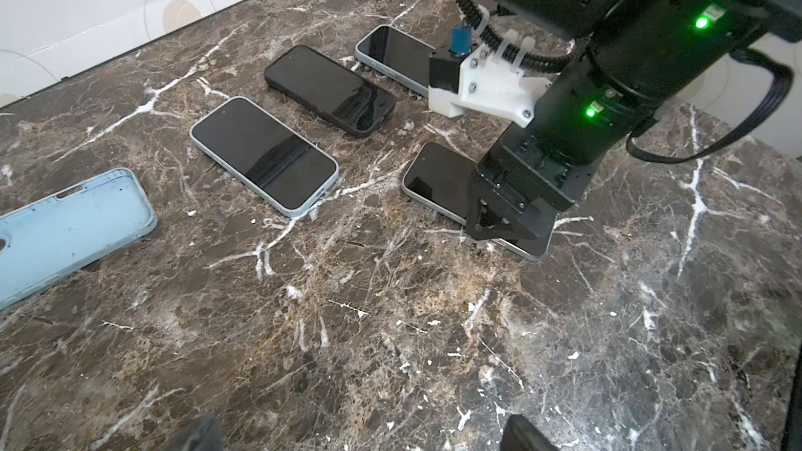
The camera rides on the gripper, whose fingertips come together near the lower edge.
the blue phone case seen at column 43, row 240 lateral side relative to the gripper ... left
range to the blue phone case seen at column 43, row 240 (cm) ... 29
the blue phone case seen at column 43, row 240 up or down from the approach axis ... down
